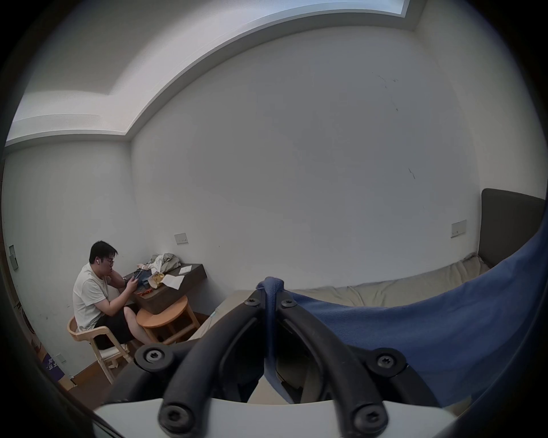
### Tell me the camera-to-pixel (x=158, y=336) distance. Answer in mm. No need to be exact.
~763 mm.

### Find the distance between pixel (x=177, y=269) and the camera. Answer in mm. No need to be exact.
~1225 mm.

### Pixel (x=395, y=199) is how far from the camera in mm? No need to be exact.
~744 mm.

